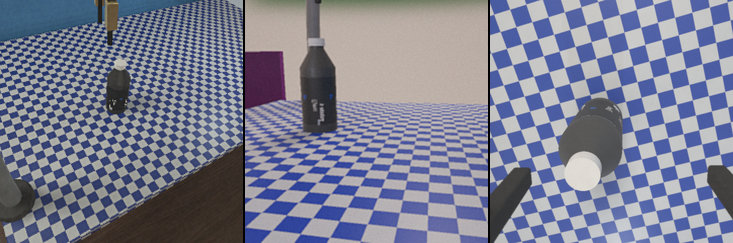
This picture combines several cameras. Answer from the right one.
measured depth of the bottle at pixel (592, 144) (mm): 228
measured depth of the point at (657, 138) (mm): 372
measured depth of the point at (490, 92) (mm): 364
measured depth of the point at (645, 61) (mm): 341
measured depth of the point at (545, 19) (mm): 332
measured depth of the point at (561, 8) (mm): 327
